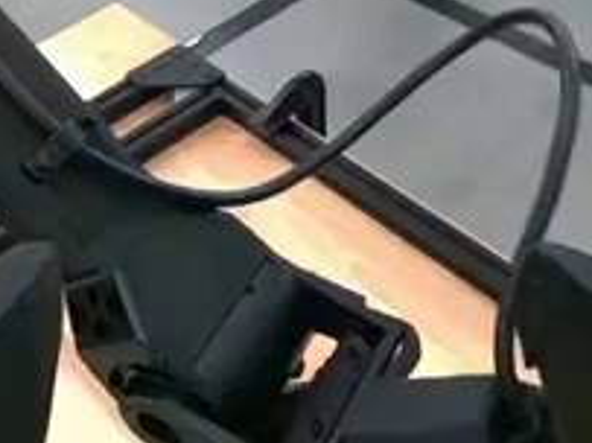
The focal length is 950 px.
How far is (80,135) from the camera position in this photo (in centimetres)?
31.9

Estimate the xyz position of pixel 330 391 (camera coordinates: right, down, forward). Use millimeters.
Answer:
(11, 57, 334)

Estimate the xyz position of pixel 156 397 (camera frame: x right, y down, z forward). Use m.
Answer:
(-0.048, 0.059, 0.325)

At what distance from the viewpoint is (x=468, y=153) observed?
2.031m

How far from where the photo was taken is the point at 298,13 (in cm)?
235.2

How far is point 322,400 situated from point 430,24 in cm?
208.4

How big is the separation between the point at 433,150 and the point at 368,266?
1.397 meters

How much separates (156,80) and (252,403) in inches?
19.16

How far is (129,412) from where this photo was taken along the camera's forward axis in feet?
1.097

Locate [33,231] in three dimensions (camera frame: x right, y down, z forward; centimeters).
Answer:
(-9.0, 0.3, 31.8)

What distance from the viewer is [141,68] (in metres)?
0.786

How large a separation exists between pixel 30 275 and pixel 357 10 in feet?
7.684

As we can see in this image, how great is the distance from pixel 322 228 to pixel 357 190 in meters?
0.042

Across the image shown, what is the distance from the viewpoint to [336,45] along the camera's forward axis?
89.07 inches

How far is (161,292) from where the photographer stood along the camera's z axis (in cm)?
32.1

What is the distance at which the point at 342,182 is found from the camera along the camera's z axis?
2.362 ft

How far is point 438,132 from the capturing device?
6.795ft
